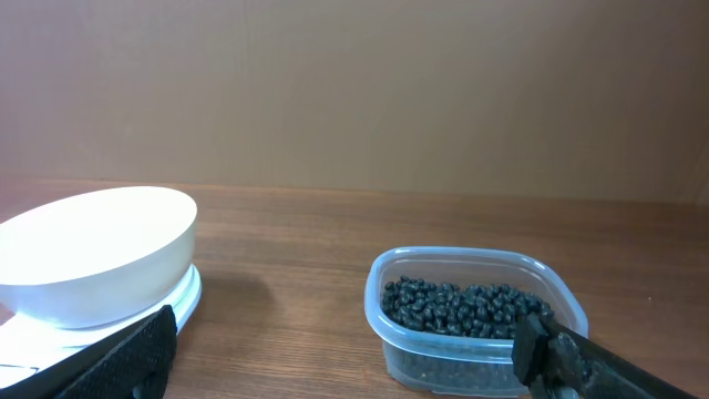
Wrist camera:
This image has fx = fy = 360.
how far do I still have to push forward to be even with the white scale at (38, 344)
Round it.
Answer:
14cm
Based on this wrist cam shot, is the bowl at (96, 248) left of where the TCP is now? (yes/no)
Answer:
yes
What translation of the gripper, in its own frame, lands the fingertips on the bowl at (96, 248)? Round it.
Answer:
left by 27cm, then down by 13cm, then forward by 25cm
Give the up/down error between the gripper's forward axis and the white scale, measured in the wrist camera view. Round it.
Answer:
down by 16cm
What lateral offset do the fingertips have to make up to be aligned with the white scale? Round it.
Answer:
left by 26cm
